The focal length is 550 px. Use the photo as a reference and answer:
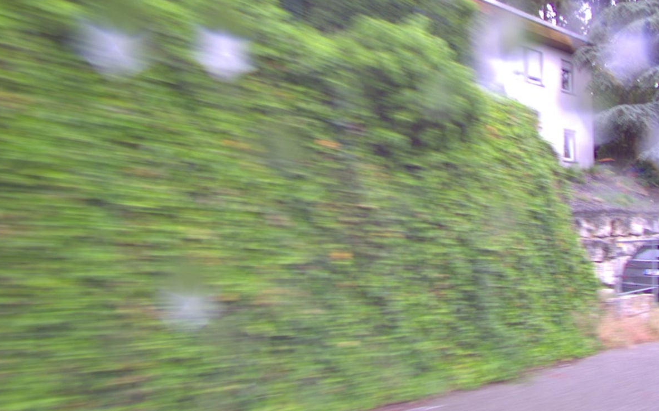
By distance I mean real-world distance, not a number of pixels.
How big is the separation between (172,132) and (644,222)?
14.1 meters

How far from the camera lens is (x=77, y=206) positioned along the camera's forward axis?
370 cm

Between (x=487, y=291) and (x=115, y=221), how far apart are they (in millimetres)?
3968

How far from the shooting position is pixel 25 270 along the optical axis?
337 centimetres

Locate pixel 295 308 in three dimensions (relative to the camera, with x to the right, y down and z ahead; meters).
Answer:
(-0.27, 0.80, 4.41)

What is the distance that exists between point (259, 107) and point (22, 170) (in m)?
2.07

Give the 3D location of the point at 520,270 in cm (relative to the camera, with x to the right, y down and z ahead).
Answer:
(240, 78, 682)

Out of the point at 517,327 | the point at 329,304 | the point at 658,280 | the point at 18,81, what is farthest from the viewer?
the point at 658,280

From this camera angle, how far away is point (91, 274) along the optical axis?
354 cm

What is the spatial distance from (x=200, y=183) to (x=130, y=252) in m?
0.78

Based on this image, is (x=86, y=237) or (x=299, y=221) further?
(x=299, y=221)

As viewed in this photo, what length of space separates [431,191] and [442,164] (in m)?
0.52

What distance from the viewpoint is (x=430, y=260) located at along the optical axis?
582 cm

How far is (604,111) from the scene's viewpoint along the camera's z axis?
61.9 ft

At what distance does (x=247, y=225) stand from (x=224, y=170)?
46 centimetres

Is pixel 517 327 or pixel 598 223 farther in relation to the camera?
pixel 598 223

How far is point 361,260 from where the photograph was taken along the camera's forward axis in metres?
5.18

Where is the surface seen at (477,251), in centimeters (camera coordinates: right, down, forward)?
(168, 50, 620)

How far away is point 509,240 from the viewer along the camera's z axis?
675 cm

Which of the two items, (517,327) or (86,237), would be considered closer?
(86,237)

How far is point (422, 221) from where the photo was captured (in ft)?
19.1

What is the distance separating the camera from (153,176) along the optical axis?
417 cm

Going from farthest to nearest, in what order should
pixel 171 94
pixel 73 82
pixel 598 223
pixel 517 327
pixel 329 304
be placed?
pixel 598 223 > pixel 517 327 > pixel 329 304 > pixel 171 94 > pixel 73 82
